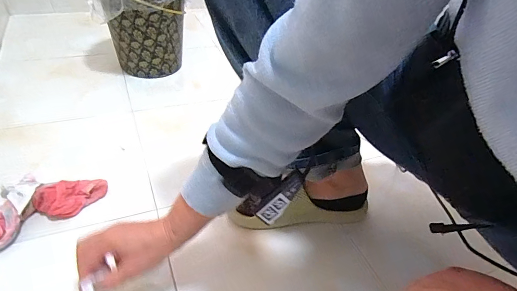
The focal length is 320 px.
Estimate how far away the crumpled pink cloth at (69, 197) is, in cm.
53.8
